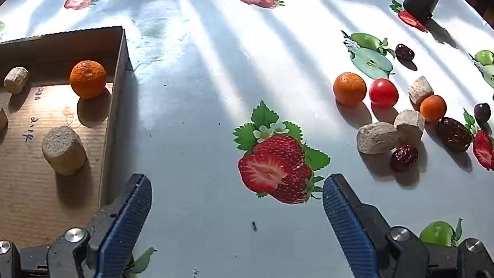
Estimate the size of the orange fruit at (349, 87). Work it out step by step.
Actual size: about 3.3 cm
Edges: (347, 107), (352, 72)
Size in the image = sqrt((352 - 347)^2 + (107 - 72)^2) = 35 px
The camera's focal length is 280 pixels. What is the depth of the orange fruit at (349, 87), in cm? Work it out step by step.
Depth = focal length * actual size / size in the image = 280 * 3.3 / 35 = 26.4 cm
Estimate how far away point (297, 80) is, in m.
0.274
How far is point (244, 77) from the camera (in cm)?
27.1
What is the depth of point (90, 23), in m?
0.318
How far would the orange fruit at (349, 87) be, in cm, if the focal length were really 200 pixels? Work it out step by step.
Depth = focal length * actual size / size in the image = 200 * 3.3 / 35 = 18.9 cm
